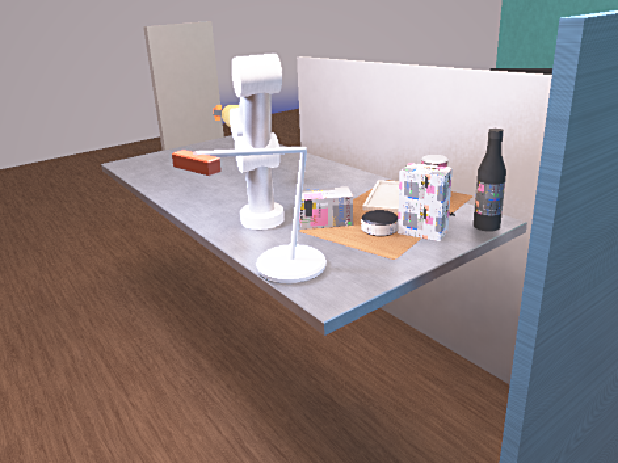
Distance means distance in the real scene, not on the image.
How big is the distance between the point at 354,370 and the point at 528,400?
1.384 m

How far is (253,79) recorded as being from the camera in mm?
1035

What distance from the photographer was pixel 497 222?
3.862 ft

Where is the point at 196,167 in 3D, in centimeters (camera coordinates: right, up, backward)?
(-17.8, 10.1, -77.3)

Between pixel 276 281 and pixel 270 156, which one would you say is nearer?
pixel 276 281

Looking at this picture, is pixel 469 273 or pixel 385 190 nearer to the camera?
pixel 385 190

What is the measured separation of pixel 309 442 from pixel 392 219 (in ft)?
2.778

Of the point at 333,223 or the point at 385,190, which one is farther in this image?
the point at 385,190

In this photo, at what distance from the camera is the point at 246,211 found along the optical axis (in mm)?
1254

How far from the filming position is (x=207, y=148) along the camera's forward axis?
6.382 ft

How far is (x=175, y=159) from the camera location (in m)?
0.801

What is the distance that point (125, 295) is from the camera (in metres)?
2.440

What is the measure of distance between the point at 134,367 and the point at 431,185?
4.685 feet

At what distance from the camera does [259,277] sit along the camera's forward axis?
1.033 meters

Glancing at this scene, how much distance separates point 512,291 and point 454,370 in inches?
15.55

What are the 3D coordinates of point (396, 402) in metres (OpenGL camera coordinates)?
(0.297, -0.579, -1.773)

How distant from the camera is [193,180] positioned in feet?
5.259

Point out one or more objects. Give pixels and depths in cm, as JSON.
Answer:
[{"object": "bottle", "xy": [491, 185], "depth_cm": 113.6}, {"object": "can", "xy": [379, 223], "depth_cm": 116.2}, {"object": "box", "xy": [326, 207], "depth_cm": 120.9}]
